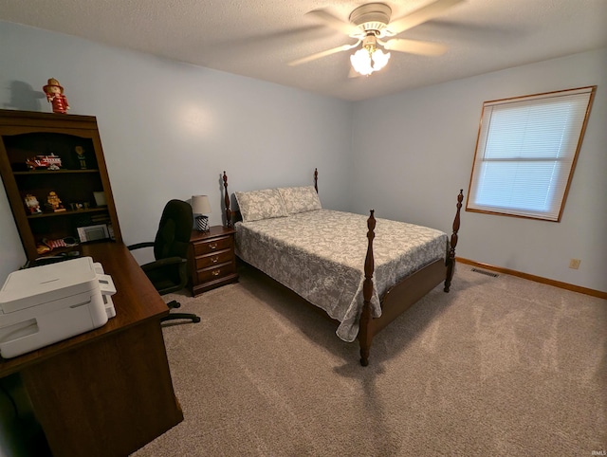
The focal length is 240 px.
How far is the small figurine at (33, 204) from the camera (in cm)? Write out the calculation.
Opposite edges: (29, 193), (36, 213)
Actual size ~ 17.0 cm
Size in pixels = sqrt((36 - 29)**2 + (213 - 193)**2) = 21 px
Depth = focal length * actual size / size in pixels = 240 * 17.0 / 21 = 194.3 cm
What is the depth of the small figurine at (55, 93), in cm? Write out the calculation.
Opposite edges: (49, 78), (64, 113)
Actual size ~ 29.3 cm
Size in pixels = sqrt((64 - 49)**2 + (113 - 78)**2) = 38 px
Depth = focal length * actual size / size in pixels = 240 * 29.3 / 38 = 185.1 cm
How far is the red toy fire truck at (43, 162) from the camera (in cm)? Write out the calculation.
Opposite edges: (25, 161), (61, 161)
Actual size ~ 28.2 cm
Size in pixels = 61 - 25 = 36 px
Depth = focal length * actual size / size in pixels = 240 * 28.2 / 36 = 188.0 cm
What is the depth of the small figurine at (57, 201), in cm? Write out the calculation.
Opposite edges: (49, 191), (60, 211)
Actual size ~ 19.3 cm
Size in pixels = sqrt((60 - 49)**2 + (211 - 191)**2) = 23 px
Depth = focal length * actual size / size in pixels = 240 * 19.3 / 23 = 201.4 cm
